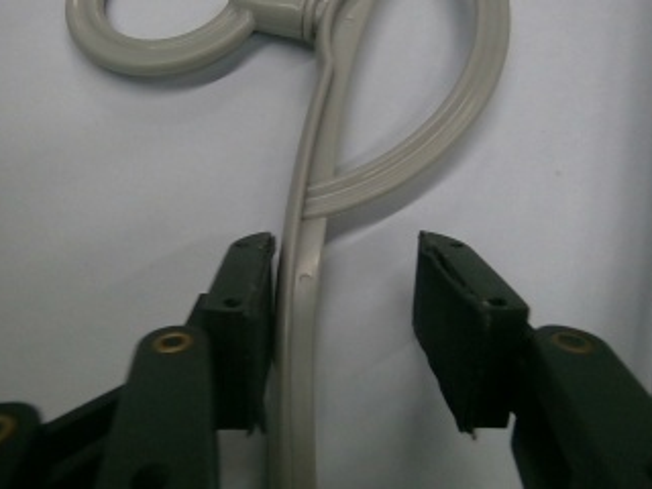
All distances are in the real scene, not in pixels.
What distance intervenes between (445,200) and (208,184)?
0.064 meters

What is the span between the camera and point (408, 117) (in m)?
0.129

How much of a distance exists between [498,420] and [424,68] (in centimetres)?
10.3

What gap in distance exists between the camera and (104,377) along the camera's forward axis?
0.102 m

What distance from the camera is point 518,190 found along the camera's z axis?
123 mm

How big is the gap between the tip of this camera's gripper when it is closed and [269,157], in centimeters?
3.8

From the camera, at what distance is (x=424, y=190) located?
4.79 inches

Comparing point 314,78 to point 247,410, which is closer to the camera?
point 247,410

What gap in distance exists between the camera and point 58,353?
0.104 meters

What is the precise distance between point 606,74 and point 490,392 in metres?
0.116

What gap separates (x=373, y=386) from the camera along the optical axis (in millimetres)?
105

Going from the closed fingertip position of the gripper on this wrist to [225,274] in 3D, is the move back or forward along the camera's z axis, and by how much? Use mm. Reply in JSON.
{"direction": "back", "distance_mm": 33}

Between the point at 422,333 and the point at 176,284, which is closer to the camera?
the point at 422,333

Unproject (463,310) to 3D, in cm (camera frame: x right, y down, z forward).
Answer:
(2.2, 1.1, 7.2)

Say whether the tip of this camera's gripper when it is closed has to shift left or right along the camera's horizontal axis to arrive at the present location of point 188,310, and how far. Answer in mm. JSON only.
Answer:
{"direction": "left", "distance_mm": 37}

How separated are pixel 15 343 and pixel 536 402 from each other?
114 mm

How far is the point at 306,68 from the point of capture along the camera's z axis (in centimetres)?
13.3

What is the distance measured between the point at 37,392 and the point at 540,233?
0.132 meters

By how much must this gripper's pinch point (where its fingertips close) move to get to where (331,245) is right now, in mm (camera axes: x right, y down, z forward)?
(-2, -7, 2)

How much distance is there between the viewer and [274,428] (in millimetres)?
85

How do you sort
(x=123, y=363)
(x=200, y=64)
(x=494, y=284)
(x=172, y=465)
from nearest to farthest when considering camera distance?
(x=172, y=465), (x=494, y=284), (x=123, y=363), (x=200, y=64)

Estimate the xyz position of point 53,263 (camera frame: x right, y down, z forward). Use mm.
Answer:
(-71, 5, 111)

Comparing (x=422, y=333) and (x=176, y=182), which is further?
(x=176, y=182)

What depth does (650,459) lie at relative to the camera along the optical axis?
4.8cm

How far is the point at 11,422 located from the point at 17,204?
0.272 ft

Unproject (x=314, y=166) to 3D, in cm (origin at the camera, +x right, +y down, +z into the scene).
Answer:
(-0.3, -2.0, 11.4)

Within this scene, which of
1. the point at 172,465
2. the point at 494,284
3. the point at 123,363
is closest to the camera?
the point at 172,465
